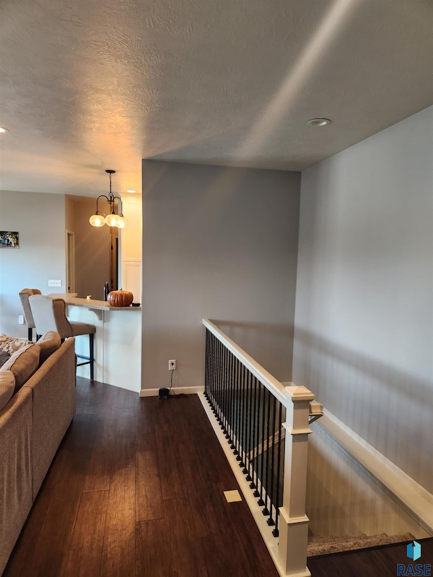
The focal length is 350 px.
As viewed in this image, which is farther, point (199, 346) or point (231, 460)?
point (199, 346)

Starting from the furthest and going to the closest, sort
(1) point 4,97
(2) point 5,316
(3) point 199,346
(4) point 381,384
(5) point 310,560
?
(2) point 5,316 → (3) point 199,346 → (4) point 381,384 → (1) point 4,97 → (5) point 310,560

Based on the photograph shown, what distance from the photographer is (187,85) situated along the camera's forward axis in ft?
6.73

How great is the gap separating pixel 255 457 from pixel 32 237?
5184mm

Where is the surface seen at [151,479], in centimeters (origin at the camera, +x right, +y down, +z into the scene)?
(-44, 131, 239)

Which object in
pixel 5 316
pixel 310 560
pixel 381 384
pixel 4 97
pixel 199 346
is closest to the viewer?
pixel 310 560

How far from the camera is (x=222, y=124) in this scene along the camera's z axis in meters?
2.63

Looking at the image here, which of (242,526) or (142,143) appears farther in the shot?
(142,143)

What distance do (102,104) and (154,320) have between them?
2162 millimetres

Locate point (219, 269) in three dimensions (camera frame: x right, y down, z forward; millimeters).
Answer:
(34, -213, 3928)

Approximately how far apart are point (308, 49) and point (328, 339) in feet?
8.26

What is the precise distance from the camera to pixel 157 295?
3.78 m

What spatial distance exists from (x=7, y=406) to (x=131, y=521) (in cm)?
97

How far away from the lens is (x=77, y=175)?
4465 millimetres

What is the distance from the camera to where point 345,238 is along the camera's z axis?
3.19 meters

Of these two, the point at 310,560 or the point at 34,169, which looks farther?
the point at 34,169

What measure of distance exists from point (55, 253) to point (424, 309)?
5576 millimetres

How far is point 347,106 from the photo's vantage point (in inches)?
89.7

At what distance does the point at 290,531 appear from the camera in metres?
1.67

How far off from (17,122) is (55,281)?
380cm

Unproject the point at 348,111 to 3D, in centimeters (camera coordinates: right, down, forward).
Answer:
(88, -119, 235)

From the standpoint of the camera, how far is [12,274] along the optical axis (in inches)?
230

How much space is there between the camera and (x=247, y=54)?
1.74m
